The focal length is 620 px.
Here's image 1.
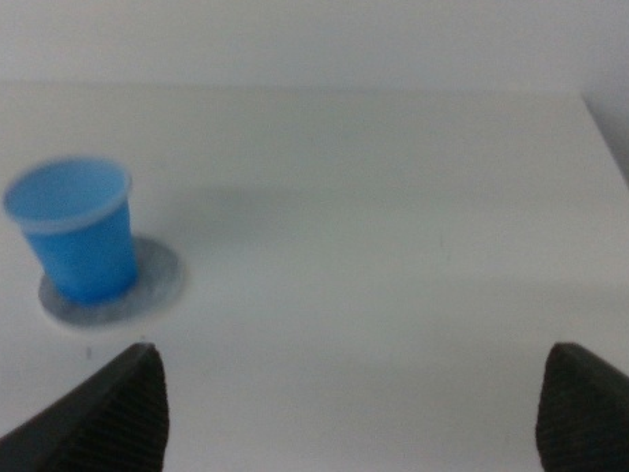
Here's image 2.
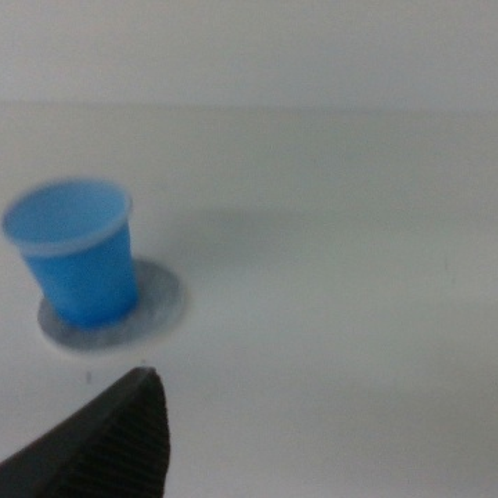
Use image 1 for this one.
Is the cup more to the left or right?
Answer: left
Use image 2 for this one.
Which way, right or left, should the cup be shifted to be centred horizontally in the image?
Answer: right
